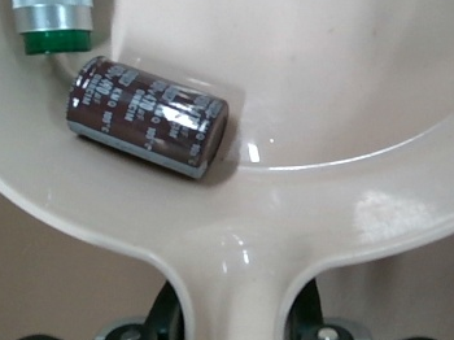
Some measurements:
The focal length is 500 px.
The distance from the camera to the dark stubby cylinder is 0.185 meters.
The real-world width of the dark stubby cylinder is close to 0.031 meters.
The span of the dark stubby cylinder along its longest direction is 0.059 meters.
